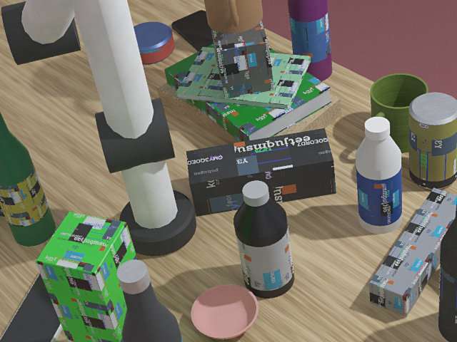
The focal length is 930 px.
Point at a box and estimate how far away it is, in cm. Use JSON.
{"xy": [243, 62], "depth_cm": 132.1}
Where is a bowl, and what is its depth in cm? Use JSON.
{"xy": [225, 311], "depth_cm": 115.1}
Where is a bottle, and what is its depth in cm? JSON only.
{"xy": [263, 243], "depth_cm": 109.6}
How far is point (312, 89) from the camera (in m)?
1.366
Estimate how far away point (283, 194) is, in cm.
127.5
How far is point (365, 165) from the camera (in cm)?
114.8
